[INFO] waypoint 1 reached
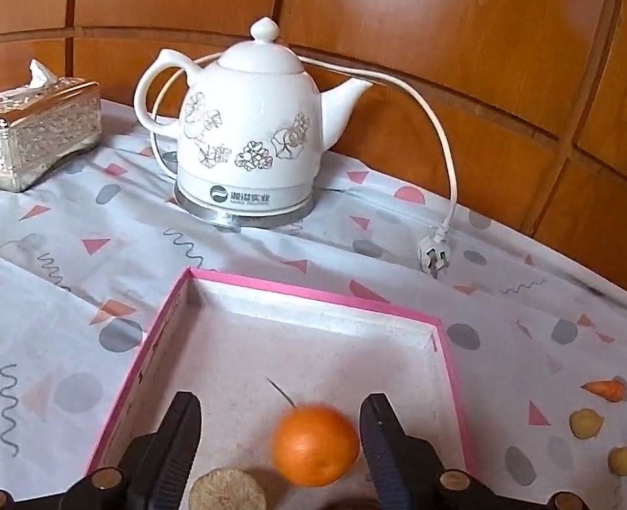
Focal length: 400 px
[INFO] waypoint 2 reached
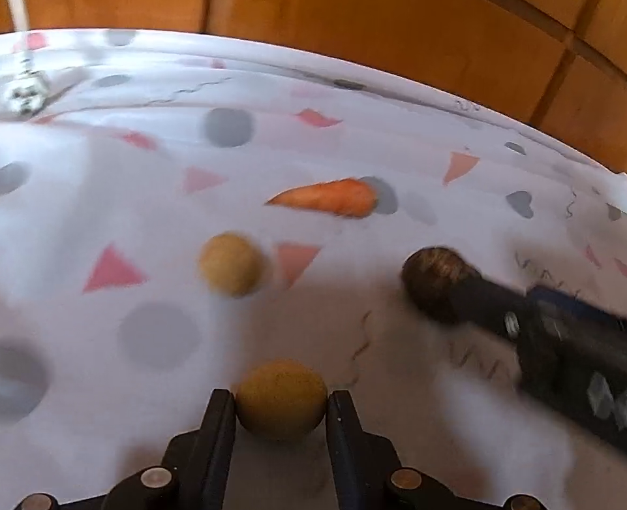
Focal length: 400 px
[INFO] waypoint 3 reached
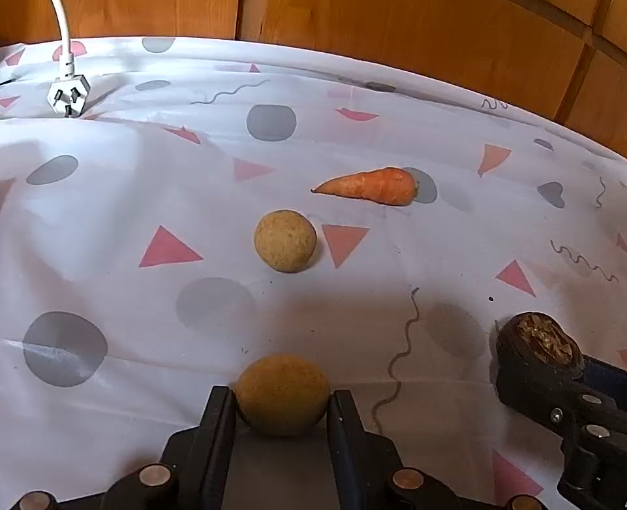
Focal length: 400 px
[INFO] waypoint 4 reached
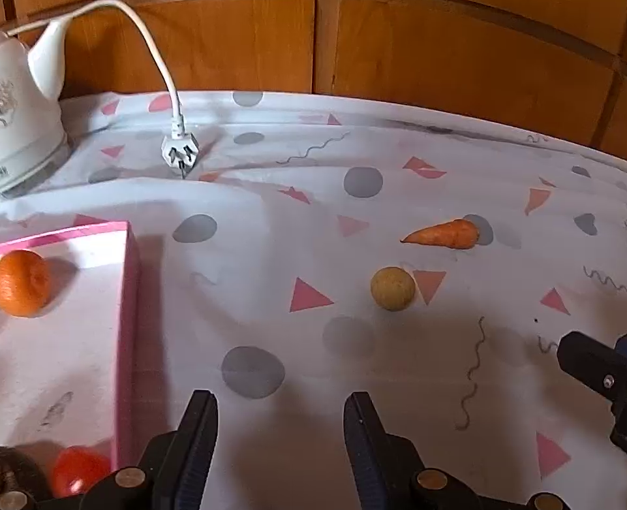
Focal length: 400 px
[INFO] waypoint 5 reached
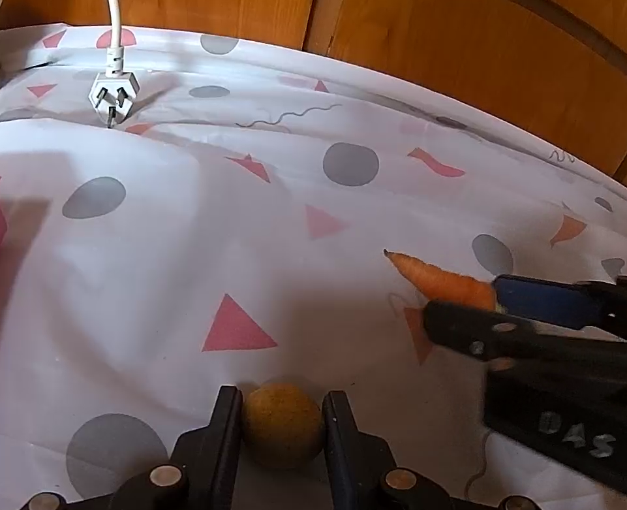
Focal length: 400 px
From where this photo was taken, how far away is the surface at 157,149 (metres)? 0.179
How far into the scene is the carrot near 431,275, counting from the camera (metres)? 0.189
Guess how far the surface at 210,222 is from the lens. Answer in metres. 0.167
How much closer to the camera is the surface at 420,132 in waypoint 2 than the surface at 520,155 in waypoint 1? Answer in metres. 0.109
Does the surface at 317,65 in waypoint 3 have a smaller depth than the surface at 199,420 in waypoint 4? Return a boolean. False
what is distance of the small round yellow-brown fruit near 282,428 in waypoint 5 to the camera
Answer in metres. 0.100
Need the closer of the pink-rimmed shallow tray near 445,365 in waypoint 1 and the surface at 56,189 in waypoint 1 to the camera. pink-rimmed shallow tray near 445,365 in waypoint 1
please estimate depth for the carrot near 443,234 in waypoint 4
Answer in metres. 0.280
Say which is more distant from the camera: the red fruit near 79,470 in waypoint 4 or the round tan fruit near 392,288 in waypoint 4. round tan fruit
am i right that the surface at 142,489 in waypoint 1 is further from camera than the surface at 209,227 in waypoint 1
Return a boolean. False
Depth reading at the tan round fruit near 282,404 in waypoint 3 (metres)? 0.106
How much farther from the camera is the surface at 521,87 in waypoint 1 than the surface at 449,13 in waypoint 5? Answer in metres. 0.101
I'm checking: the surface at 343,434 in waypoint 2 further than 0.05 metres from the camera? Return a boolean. True
